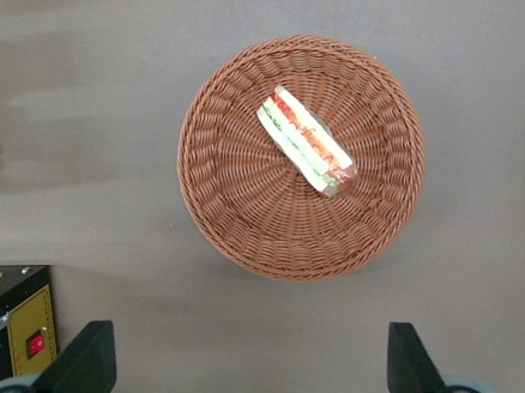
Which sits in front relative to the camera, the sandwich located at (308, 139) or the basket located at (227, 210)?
the sandwich
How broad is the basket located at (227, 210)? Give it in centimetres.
29.1 centimetres
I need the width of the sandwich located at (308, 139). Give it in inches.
2.1 inches
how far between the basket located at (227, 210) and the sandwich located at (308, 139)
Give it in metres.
0.161 metres
